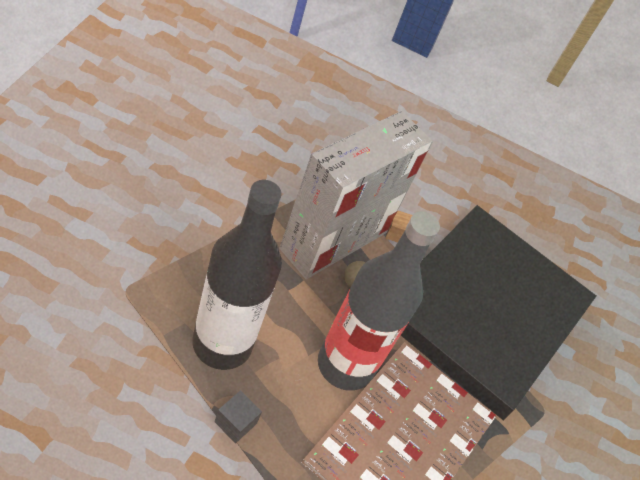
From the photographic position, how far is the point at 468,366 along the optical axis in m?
1.027

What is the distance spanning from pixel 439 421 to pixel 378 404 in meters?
0.079

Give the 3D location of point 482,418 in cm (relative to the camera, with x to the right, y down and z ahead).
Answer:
(20.4, 22.4, 101.3)

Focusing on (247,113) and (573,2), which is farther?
(573,2)

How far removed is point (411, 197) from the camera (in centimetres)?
122.4

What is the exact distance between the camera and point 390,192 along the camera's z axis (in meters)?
1.050

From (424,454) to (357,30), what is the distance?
1873mm

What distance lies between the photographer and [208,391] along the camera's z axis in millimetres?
960

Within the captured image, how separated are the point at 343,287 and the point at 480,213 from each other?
0.248m

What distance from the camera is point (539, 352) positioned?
106.5 cm

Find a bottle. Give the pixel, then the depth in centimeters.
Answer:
(239, 283), 83.1 centimeters

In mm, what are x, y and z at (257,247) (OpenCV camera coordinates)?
(-63, 8, 811)

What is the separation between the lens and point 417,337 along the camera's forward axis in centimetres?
104.8

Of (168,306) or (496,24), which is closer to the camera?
(168,306)

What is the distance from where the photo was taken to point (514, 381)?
103.0cm

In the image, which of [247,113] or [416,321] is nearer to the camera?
[416,321]

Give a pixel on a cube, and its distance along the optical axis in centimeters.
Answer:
[237, 416], 91.2 centimeters

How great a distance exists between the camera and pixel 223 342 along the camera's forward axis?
0.927 meters

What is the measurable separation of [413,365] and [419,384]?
2.7 cm
